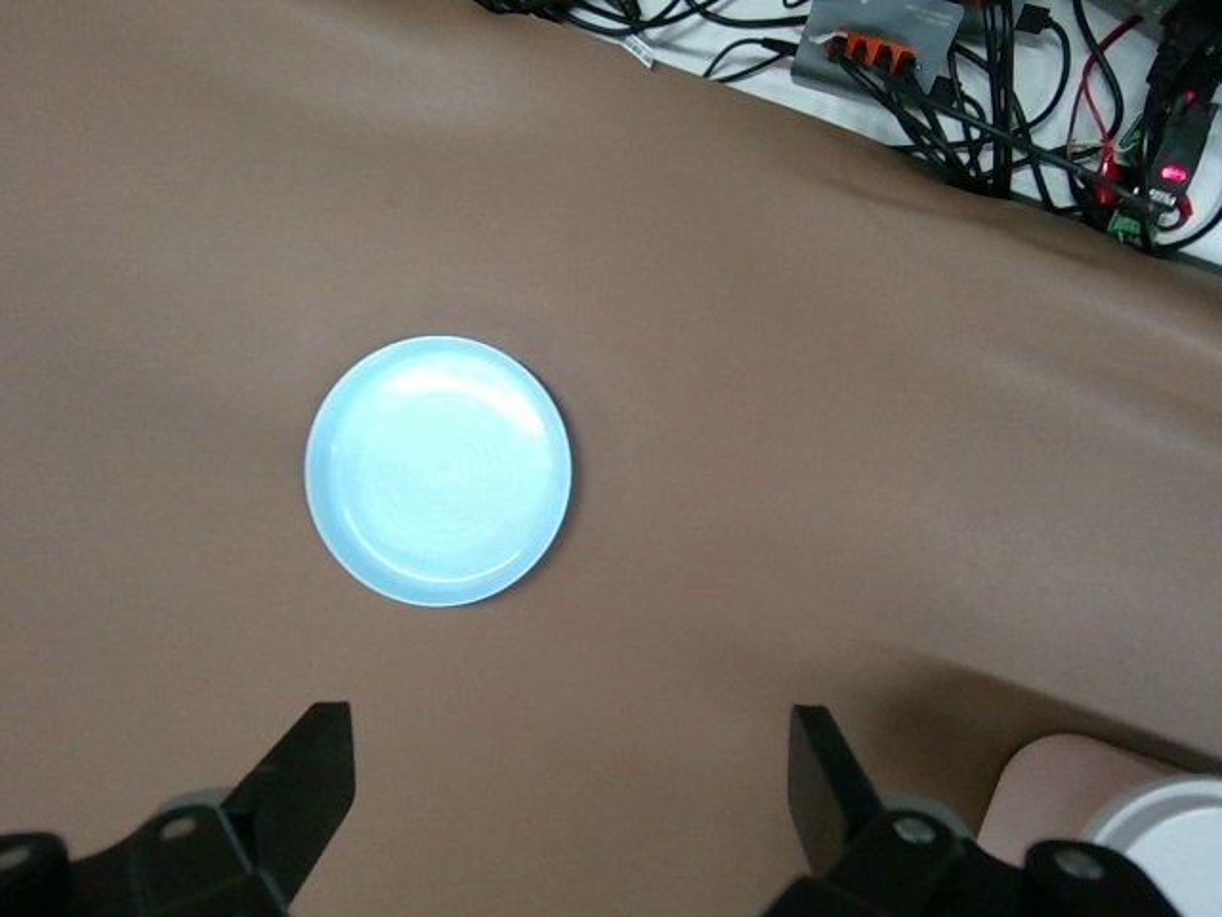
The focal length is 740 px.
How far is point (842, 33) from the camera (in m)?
0.476
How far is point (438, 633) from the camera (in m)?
0.523
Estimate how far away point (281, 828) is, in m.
0.119
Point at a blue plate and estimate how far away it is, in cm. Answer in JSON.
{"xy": [436, 472], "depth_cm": 51.9}
